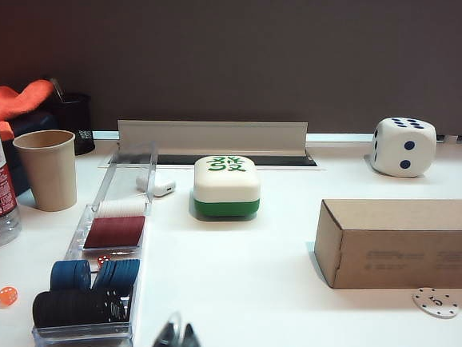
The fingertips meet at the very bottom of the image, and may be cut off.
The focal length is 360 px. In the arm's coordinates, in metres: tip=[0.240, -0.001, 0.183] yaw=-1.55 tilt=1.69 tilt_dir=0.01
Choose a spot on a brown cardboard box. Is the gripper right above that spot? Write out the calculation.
Brown cardboard box: at (374, 243)
Where the gripper would land: below the image
Gap right in the image ≈ 0.155 m
Gap up in the image ≈ 0.221 m
Image right, in the arm's axes = (cos(yaw), sin(yaw)) = (cos(-1.55), sin(-1.55)) = (0.021, -1.000)
Image up, in the arm's axes = (-sin(yaw), cos(yaw)) = (1.000, 0.021)
Move = gap right × image right + gap up × image up = 0.155 × (0.021, -1.000) + 0.221 × (1.000, 0.021) = (0.224, -0.150) m
New position = tip + move = (0.240, -0.001) + (0.224, -0.150) = (0.464, -0.151) m
Distance to move = √(0.224² + (-0.150)²) = 0.270 m
Lined up (within 0.02 m)? 0.270 ≥ 0.02, so no
